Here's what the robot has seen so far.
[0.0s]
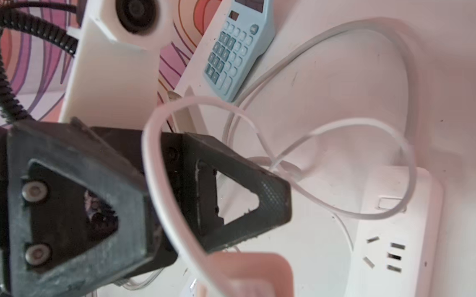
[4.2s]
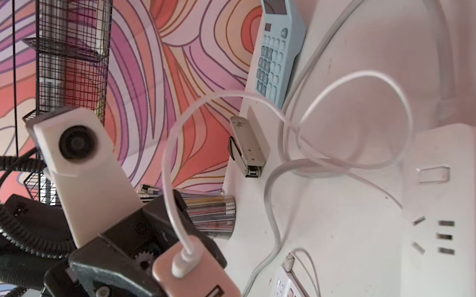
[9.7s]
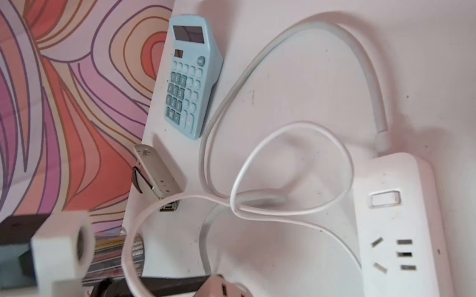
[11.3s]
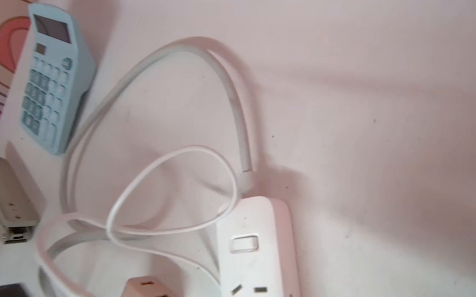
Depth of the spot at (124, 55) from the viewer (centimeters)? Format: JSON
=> {"value_cm": 31.9}
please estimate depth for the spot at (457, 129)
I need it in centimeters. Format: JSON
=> {"value_cm": 14.2}
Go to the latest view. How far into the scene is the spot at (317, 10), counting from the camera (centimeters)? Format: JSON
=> {"value_cm": 20.4}
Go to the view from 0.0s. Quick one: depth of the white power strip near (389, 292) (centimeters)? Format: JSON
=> {"value_cm": 16.0}
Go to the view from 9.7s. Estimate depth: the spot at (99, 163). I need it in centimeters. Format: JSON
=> {"value_cm": 58.8}
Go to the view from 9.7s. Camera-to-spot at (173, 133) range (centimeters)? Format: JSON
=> {"value_cm": 46.9}
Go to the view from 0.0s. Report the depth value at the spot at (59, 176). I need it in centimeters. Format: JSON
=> {"value_cm": 11.7}
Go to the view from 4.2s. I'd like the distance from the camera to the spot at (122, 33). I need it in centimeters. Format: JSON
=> {"value_cm": 58.8}
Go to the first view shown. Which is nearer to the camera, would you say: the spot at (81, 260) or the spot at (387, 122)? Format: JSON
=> {"value": "spot at (81, 260)"}
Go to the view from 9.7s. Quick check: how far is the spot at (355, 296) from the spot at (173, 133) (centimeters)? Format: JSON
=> {"value_cm": 35.7}
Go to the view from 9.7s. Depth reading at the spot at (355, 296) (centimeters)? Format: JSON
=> {"value_cm": 19.2}
